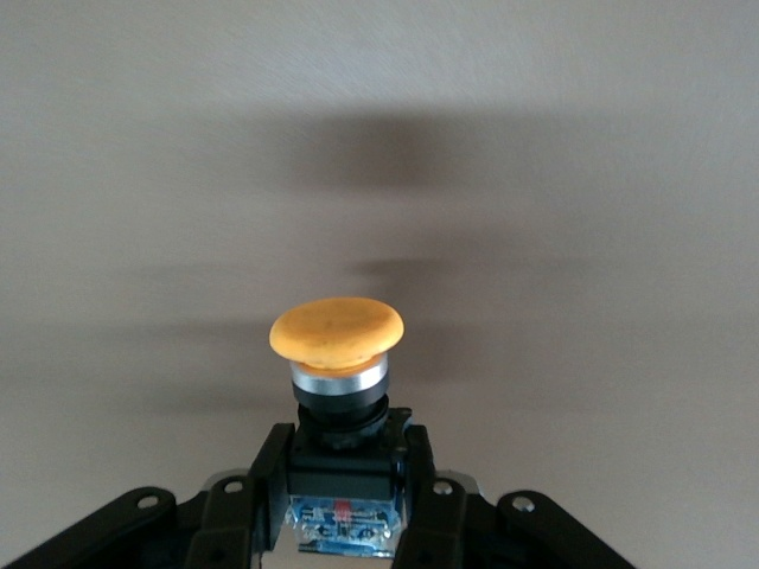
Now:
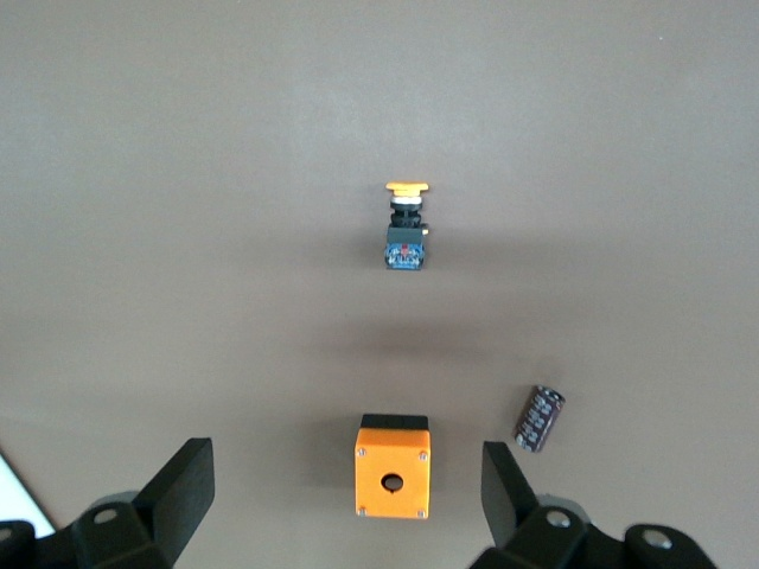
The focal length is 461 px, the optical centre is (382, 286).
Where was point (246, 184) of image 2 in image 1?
[70, 311]
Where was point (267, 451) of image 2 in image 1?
out of view
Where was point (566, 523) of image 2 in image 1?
on the gripper
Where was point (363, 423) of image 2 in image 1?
out of view
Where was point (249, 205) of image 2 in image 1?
[85, 348]
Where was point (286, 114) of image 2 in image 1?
[127, 177]
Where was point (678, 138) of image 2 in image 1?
out of view
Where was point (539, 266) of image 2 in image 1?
[626, 437]
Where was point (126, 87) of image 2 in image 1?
out of view
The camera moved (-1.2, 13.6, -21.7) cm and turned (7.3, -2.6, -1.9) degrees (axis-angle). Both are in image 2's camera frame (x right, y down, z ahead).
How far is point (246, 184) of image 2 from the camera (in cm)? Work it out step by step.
Same point in image 1: (70, 311)
Lens distortion: small
Without the rotation = (70, 311) rotated by (-7.3, 2.6, 1.9) degrees = (94, 359)
Disparity in y = 359 - 184 = 175 px
Pixels from centre = 359 - 286 = 73 px
Depth = (focal length * move down - pixels from centre * move ahead) / disparity = (461 * 13.6 - 73 * (-21.7)) / 175 = (6269.6 - (-1584.1)) / 175 = 7853.7 / 175 = 44.9 cm
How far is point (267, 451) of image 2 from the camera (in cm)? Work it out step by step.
Same point in image 1: out of view, so can't triangulate
Depth ≈ 51.3 cm
